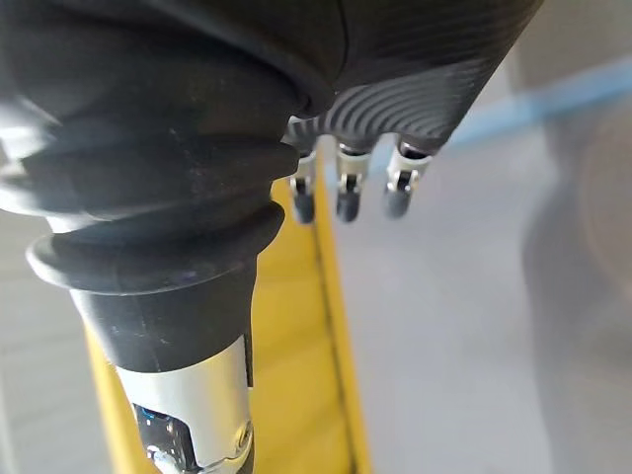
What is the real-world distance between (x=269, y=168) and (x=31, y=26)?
0.038m

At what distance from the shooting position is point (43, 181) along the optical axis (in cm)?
4.4

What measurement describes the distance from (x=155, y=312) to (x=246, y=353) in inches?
1.41

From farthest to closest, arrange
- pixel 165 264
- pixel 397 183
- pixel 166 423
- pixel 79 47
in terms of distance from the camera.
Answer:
pixel 397 183
pixel 166 423
pixel 165 264
pixel 79 47

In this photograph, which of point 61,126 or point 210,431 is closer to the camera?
point 61,126

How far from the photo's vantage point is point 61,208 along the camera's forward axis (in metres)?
0.046

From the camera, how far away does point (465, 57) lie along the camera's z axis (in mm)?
63

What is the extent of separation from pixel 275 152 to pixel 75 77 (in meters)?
0.033

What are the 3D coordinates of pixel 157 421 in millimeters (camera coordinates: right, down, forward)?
(-42, 48, 83)

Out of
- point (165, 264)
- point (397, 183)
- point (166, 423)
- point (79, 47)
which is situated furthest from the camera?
point (397, 183)

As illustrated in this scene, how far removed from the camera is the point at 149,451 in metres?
0.088

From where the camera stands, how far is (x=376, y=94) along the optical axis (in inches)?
2.97

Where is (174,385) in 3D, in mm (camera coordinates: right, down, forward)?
(-36, 37, 80)

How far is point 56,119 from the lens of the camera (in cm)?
3.8

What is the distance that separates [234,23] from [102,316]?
65 millimetres

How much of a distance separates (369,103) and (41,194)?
7.3cm

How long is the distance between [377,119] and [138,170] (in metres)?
0.067

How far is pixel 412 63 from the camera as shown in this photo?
0.064 m

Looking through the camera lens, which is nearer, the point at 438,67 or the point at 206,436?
the point at 438,67

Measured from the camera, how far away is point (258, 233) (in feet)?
0.216

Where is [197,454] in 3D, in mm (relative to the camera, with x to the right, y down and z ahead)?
(-34, 63, 91)

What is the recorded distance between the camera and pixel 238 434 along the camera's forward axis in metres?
0.097

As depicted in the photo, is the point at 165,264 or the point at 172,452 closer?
the point at 165,264
